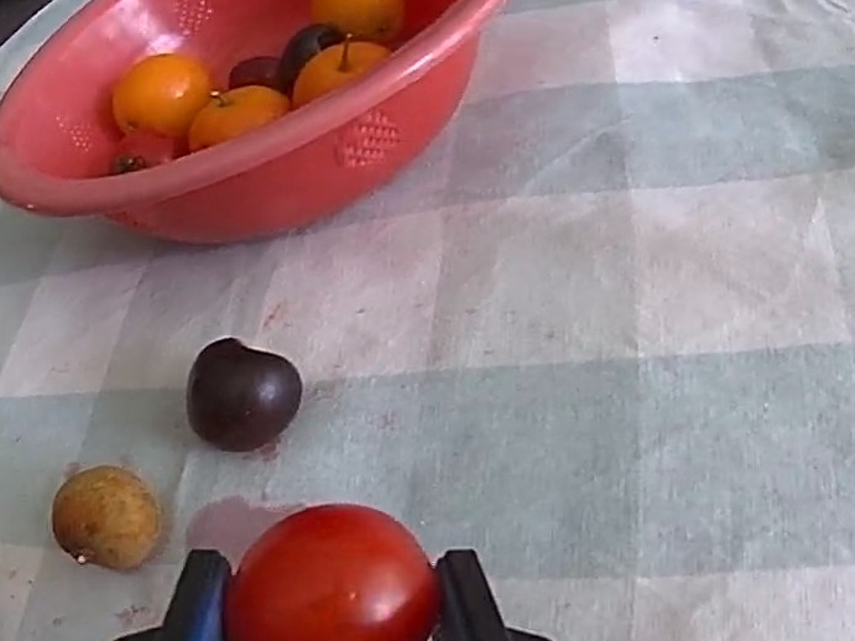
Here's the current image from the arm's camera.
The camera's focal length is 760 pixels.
width of the dark purple fruit at [246, 395] (cm):
2.9
closest to lens, the red tomato at [328, 606] or the yellow-brown round fruit at [102, 512]:
red tomato
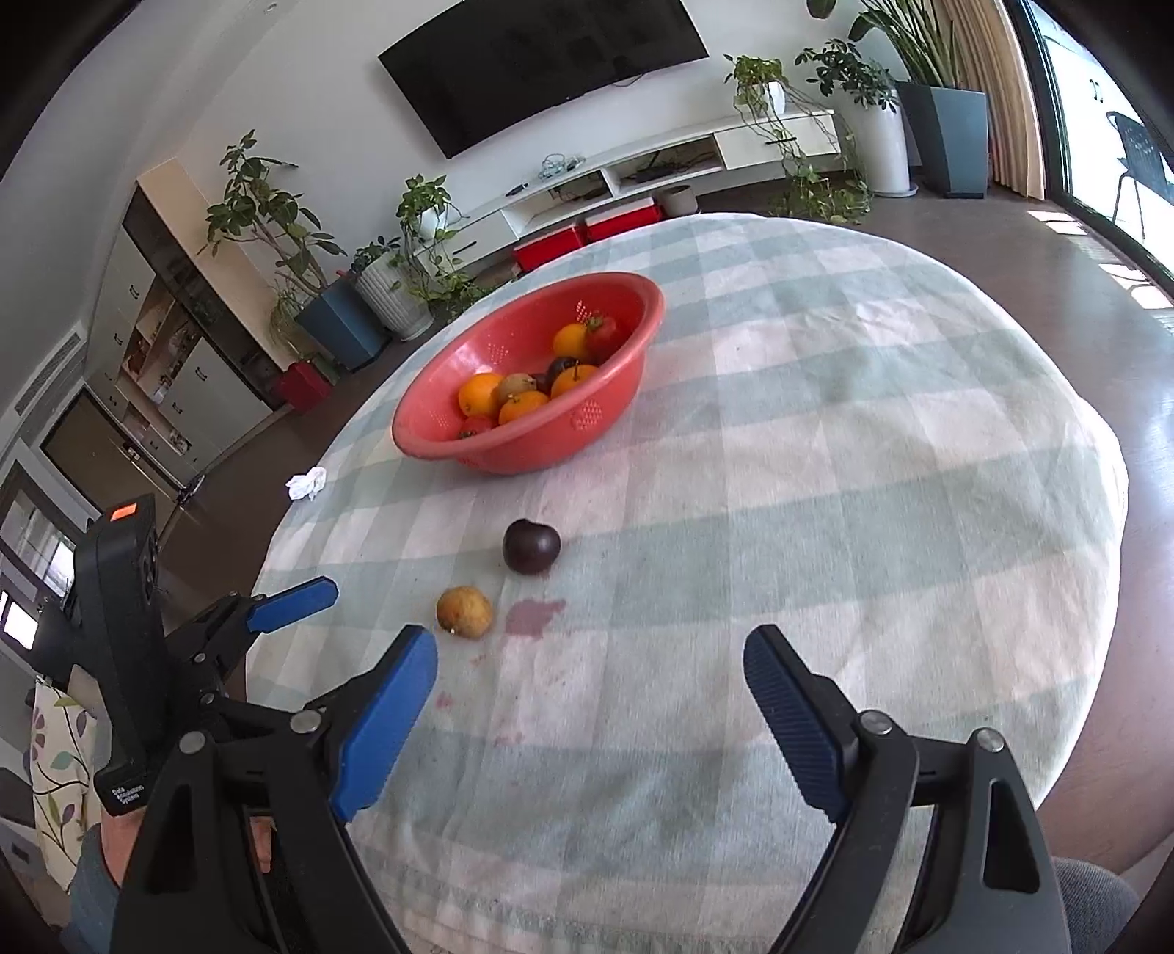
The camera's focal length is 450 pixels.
closest to lens, the yellow-brown round fruit at [462, 607] or the tomato at [605, 339]:
yellow-brown round fruit
